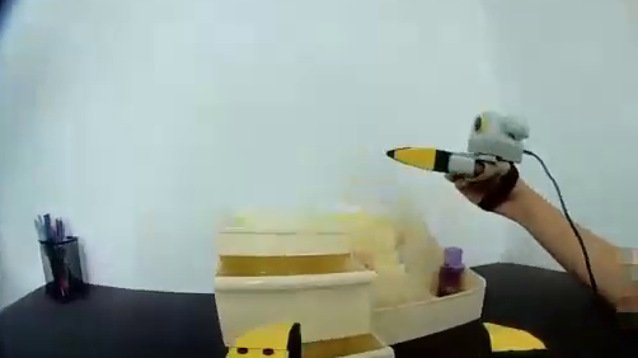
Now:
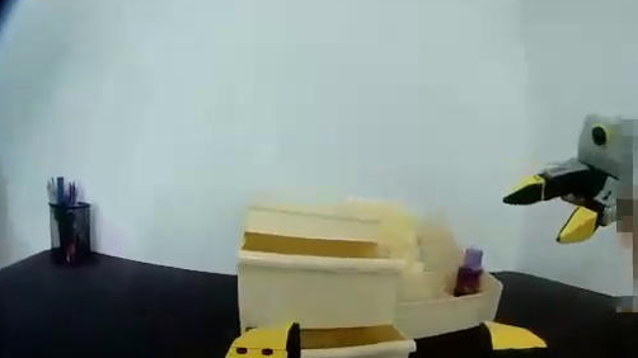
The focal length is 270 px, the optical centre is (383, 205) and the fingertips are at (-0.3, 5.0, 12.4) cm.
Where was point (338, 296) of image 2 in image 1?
[313, 311]
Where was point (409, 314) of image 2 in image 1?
[392, 318]
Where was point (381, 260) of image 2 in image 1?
[351, 273]
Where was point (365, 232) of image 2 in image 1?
[335, 245]
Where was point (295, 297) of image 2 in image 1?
[273, 317]
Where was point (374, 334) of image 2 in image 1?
[353, 344]
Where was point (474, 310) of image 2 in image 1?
[459, 309]
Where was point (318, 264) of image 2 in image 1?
[292, 282]
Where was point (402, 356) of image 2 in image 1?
out of view
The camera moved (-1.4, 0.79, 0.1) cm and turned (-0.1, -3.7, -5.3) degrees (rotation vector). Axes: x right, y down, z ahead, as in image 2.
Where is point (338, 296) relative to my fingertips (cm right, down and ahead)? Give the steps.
Same point in image 1: (313, 311)
Lens distortion: too large to triangulate
Estimated depth ≈ 19.0 cm
Right of the camera ≈ -3.3 cm
Down from the camera ≈ 6.7 cm
From the fingertips = (right, down, depth) - fingertips = (-3.3, 6.7, 19.0) - (-0.3, 5.0, 12.4) = (-3.0, 1.7, 6.6) cm
Between the fingers? no
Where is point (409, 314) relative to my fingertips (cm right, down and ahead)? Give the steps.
Same point in image 1: (392, 318)
Lens distortion: too large to triangulate
Estimated depth ≈ 29.1 cm
Right of the camera ≈ 3.0 cm
Down from the camera ≈ 12.5 cm
From the fingertips = (right, down, depth) - fingertips = (3.0, 12.5, 29.1) - (-0.3, 5.0, 12.4) = (3.3, 7.5, 16.7) cm
Between the fingers? no
